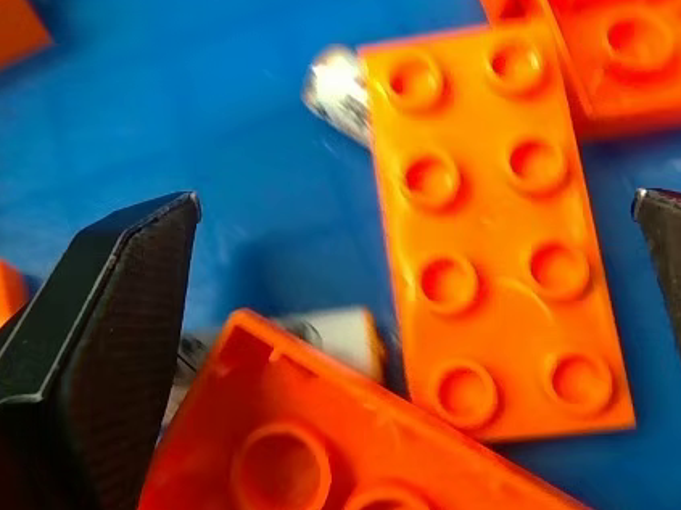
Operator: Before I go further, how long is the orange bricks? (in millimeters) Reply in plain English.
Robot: 62 mm end to end.
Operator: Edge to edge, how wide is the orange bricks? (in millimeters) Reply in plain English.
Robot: 31 mm or so.
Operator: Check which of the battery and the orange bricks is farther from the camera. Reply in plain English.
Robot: The battery lies farther out.
